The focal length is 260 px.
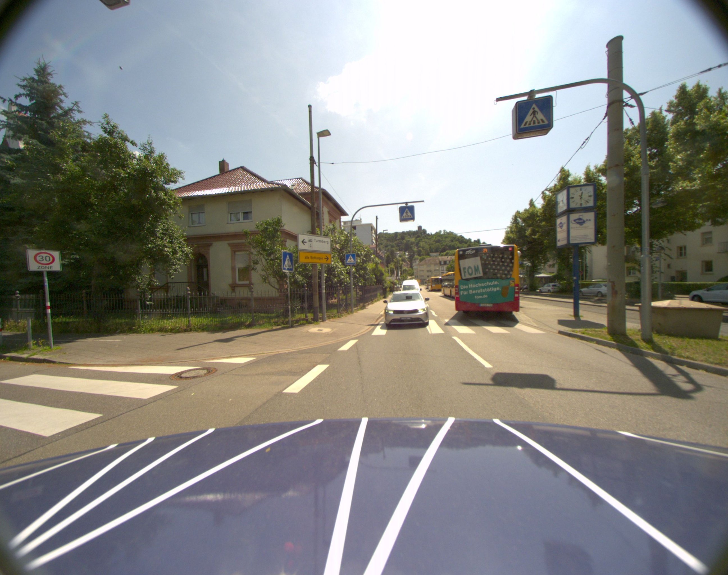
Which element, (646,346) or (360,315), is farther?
(360,315)

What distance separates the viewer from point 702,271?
26948mm

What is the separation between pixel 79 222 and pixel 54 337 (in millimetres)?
4640

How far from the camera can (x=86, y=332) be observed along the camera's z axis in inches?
397

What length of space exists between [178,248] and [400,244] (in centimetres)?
2543

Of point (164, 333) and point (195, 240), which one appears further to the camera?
point (195, 240)

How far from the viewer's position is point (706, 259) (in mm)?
26373

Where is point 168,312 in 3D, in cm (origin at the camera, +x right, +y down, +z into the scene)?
(-1152, 130, 1496)

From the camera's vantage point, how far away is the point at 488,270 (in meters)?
10.5

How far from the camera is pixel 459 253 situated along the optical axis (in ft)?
36.5

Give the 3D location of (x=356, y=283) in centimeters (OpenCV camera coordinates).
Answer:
(-58, -43, 1726)

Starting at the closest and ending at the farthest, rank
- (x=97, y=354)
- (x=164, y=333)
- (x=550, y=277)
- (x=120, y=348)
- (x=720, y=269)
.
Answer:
(x=97, y=354)
(x=120, y=348)
(x=164, y=333)
(x=720, y=269)
(x=550, y=277)

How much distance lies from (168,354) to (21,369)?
3.27 m

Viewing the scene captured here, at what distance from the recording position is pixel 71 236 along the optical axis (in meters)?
9.73

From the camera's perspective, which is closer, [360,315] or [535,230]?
[360,315]

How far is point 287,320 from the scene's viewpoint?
11.6m

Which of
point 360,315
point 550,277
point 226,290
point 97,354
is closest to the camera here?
point 97,354

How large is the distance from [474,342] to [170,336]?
1043 cm

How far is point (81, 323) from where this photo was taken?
12.0 metres

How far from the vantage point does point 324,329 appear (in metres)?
10.5

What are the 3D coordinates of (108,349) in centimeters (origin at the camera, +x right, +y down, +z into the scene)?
(-773, 179, 770)

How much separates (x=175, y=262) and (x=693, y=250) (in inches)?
1844

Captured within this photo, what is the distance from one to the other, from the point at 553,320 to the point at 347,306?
9.60 metres
